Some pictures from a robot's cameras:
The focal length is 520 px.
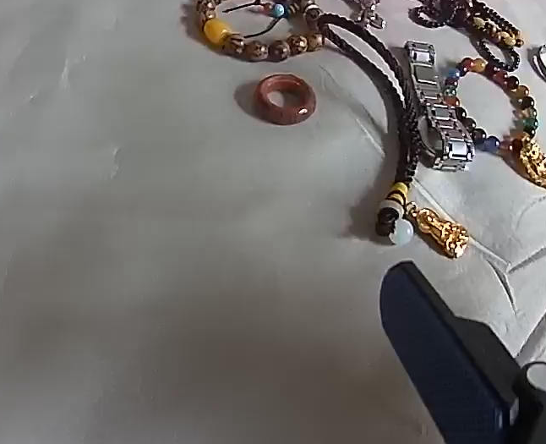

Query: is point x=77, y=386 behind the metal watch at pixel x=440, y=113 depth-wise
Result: No.
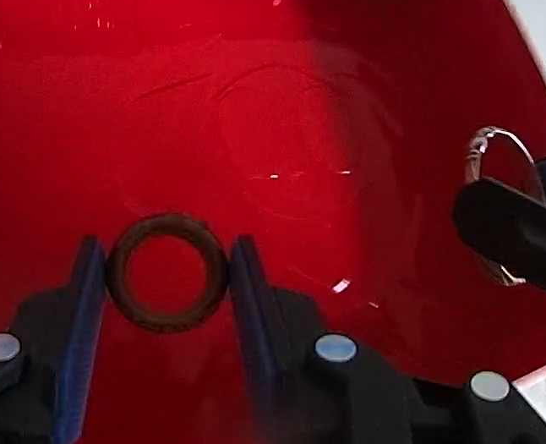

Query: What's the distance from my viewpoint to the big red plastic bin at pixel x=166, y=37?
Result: 22.6 cm.
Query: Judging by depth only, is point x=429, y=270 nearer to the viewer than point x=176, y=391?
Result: No.
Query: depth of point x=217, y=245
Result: 12.3 cm.
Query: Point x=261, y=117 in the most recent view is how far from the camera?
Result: 23.0 cm.
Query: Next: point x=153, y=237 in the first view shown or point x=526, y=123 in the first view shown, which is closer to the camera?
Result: Point x=153, y=237 in the first view shown.
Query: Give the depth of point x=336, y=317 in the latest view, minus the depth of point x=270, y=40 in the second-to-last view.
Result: -6.4 cm.
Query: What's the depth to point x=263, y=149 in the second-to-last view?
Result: 23.2 cm.
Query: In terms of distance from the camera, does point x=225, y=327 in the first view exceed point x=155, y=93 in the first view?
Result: No.
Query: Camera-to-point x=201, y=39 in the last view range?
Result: 23.2 cm.
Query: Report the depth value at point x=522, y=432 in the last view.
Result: 7.2 cm.
